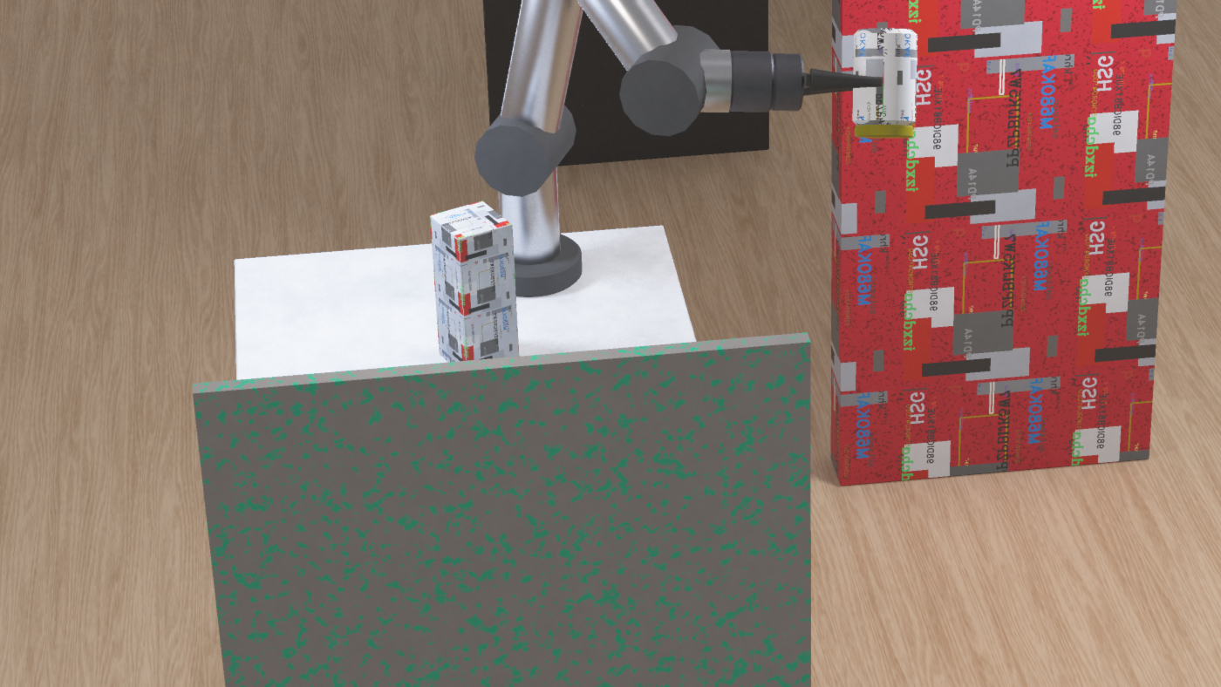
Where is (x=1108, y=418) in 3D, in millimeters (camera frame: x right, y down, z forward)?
(824, 124, 5157)

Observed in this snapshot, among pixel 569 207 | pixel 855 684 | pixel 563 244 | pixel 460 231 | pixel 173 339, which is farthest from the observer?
pixel 569 207

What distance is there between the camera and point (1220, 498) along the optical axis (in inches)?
200.63

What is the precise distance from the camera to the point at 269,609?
10.307 feet

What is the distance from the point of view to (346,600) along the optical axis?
123.88 inches

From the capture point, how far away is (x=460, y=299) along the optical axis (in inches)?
151.68

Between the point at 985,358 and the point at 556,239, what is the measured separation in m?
1.198

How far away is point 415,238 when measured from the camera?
6.011 meters

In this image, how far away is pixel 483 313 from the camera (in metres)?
3.873

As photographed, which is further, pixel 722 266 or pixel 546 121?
pixel 722 266

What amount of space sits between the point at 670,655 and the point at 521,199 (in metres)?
0.987

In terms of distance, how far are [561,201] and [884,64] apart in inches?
92.79

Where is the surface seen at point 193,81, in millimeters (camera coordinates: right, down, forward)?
(-898, -564, 6698)

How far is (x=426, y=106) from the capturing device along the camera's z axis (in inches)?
257.68

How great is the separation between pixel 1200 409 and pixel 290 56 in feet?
7.755

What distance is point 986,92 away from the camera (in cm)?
484.4

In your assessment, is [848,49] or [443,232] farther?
[848,49]
